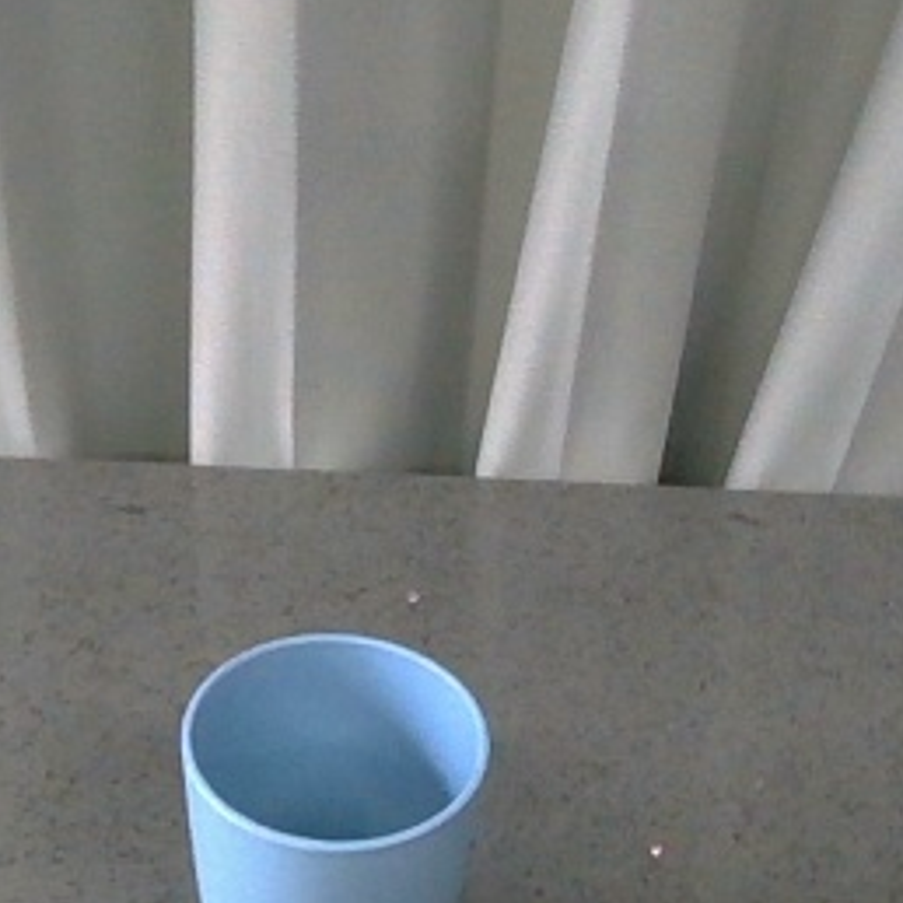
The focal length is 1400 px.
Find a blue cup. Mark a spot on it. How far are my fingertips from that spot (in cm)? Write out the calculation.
Where the fingertips would meet: at (442, 777), depth ~ 10.2 cm
Blue cup: at (334, 750), depth ~ 40.1 cm
Forward = object depth - fingertip depth = 40.1 - 10.2 = 29.9 cm
Right of the fingertips ~ -0.5 cm
Down from the fingertips ~ 5.6 cm
Total distance = sqrt(forward**2 + right**2 + down**2) = sqrt(29.9**2 + (-0.5)**2 + 5.6**2) = 30.4 cm
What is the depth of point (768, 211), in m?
0.597
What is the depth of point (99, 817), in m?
0.467
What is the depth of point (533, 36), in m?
0.564
